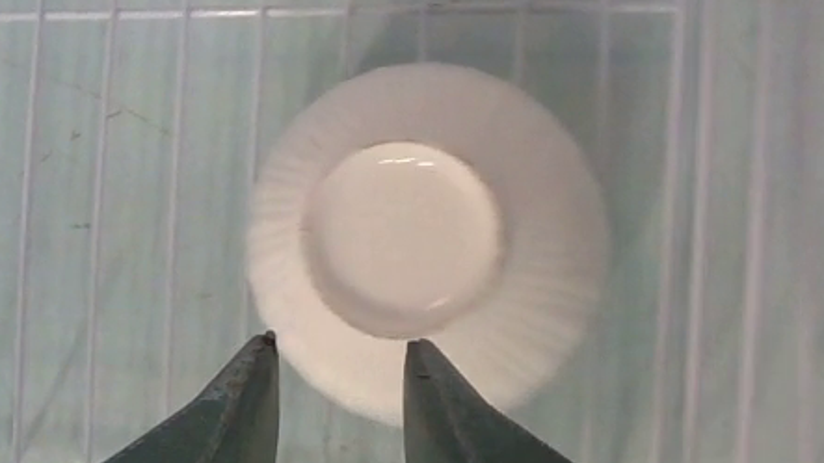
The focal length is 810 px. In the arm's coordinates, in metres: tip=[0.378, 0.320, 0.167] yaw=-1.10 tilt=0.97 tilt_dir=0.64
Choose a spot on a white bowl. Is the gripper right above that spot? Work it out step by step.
White bowl: at (425, 233)
Spot straight below the gripper: (435, 327)
Error right in the image ≈ 0.008 m
Error up in the image ≈ 0.027 m
Image right, in the arm's axes = (cos(yaw), sin(yaw)) = (cos(-1.10), sin(-1.10)) = (0.454, -0.891)
Image up, in the arm's axes = (-sin(yaw), cos(yaw)) = (0.891, 0.454)
Move = error right · image right + error up · image up = 0.008 · (0.454, -0.891) + 0.027 · (0.891, 0.454) = (0.028, 0.005) m
Target = tip + move = (0.378, 0.320) + (0.028, 0.005) = (0.406, 0.325) m
Distance to move = √(0.028² + 0.005²) = 0.028 m
Lined up (within 0.02 m)? 0.028 ≥ 0.02, so no
